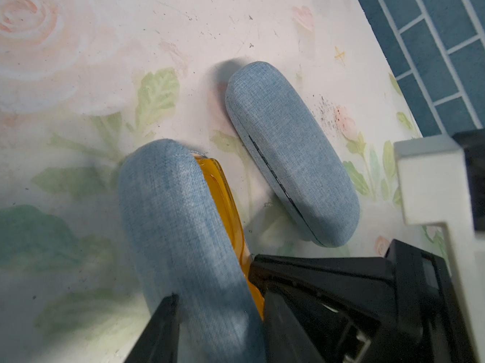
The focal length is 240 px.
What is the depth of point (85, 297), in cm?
13.5
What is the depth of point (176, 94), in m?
0.189
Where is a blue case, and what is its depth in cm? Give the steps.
Pixel: (283, 136)
Edge pixels: (240, 69), (348, 240)
Span in the image = sqrt((348 - 240)^2 + (240 - 69)^2) = 202 px
Actual span ≈ 15.3 cm
Distance = focal length * actual span / span in the image = 240 * 15.3 / 202 = 18.2 cm
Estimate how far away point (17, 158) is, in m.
0.134
